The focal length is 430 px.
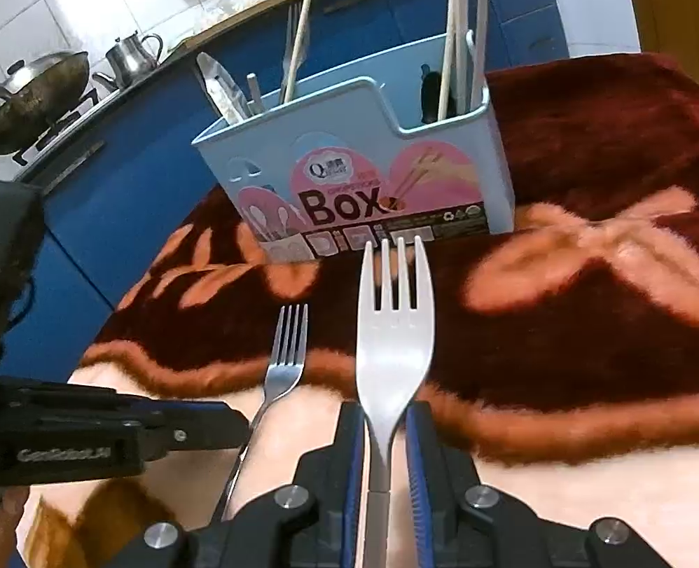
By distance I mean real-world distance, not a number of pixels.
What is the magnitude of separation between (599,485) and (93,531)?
26.7 cm

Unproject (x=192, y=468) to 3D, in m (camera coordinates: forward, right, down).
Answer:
(0.203, -0.085, 0.096)

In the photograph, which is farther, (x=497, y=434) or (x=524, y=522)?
(x=497, y=434)

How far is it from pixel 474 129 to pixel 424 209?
0.06m

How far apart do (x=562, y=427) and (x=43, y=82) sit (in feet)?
3.14

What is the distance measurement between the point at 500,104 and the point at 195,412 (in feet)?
1.25

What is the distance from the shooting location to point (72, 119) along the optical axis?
2.534 ft

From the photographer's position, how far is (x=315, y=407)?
0.20 metres

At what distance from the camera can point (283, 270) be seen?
0.999ft

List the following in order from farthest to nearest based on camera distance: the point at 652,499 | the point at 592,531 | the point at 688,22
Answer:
1. the point at 688,22
2. the point at 652,499
3. the point at 592,531

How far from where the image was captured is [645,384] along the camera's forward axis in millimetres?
132

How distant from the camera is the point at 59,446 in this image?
0.11 m

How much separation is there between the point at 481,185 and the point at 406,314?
12.7cm

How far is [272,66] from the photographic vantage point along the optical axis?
761 millimetres

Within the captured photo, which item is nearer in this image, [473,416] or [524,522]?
[524,522]

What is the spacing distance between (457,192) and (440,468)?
0.18 metres

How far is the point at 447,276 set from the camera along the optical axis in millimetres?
227

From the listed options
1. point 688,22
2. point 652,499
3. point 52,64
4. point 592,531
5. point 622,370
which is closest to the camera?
point 592,531

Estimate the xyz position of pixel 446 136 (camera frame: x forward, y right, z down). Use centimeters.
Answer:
(21.2, 5.0, -7.8)

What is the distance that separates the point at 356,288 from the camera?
0.827ft

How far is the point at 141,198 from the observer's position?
712 millimetres

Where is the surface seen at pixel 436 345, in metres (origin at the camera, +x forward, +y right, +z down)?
(0.195, 0.040, 0.029)

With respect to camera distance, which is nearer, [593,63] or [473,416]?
[473,416]
